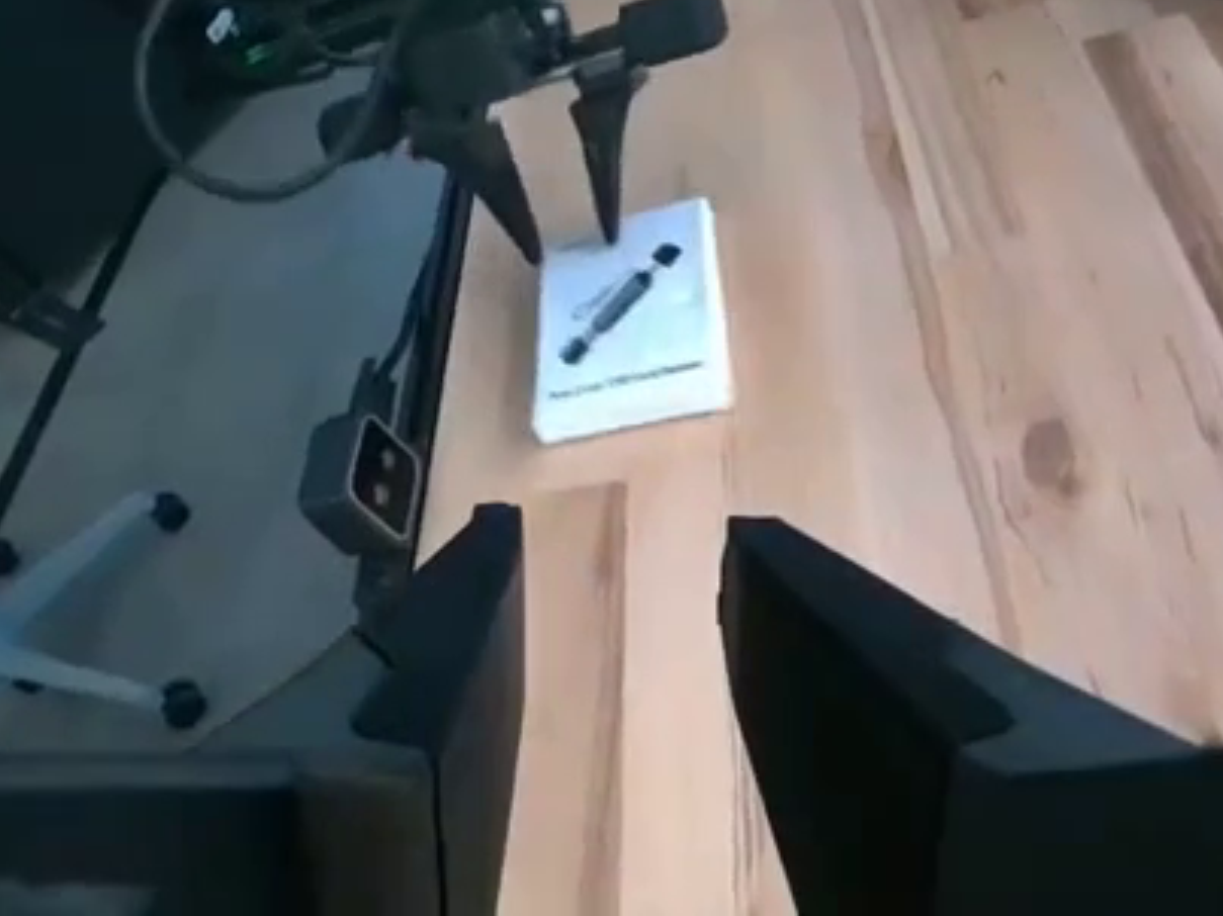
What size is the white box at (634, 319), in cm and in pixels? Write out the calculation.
Actual size ≈ 8.5 cm
Edge pixels: (537, 333), (723, 307)
Size in pixels = √((723 − 537)² + (333 − 307)²) = 188 px
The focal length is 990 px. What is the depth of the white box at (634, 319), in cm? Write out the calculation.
Depth = focal length × actual size ÷ size in pixels = 990 × 8.5 ÷ 188 = 44.8 cm
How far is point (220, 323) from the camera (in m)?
2.090
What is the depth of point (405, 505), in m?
0.418
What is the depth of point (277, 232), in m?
2.226
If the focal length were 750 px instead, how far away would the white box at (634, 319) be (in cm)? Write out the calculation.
Depth = focal length × actual size ÷ size in pixels = 750 × 8.5 ÷ 188 = 33.9 cm
